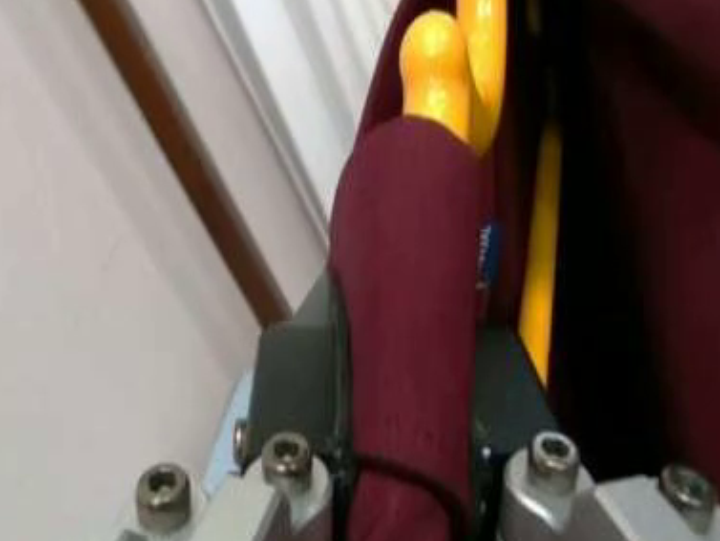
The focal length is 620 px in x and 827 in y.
Prompt: What's the distance to the point at <272, 224> from the camera position (metres)?
Response: 1.24 m

Prompt: Which has the larger distance to the camera, the point at <314, 195> or the point at <203, 354>?
Response: the point at <314, 195>

Prompt: What is the direct line distance between the point at <314, 195> and the point at <314, 213> (metres)?
Response: 0.04 m

Prompt: is the point at <314, 213> behind the point at <77, 194> depth-wise
(Y/N)
Response: Y

